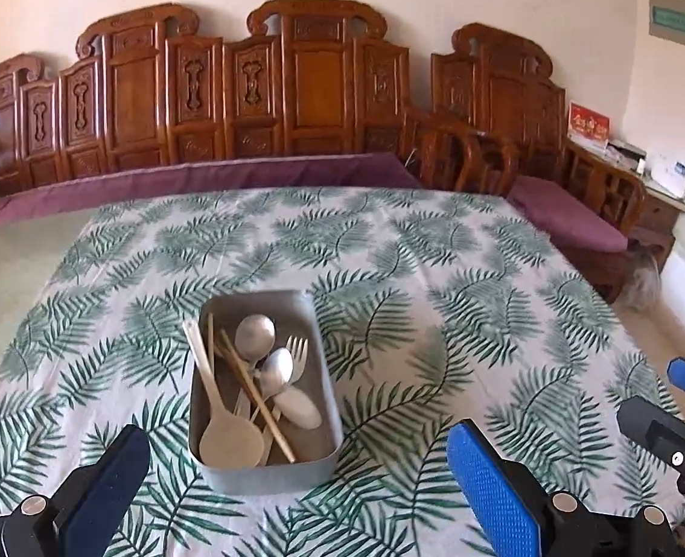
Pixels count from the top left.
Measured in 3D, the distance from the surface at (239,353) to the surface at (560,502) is 0.355 m.
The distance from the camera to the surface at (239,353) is 0.379 m.
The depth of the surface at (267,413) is 0.309 m.
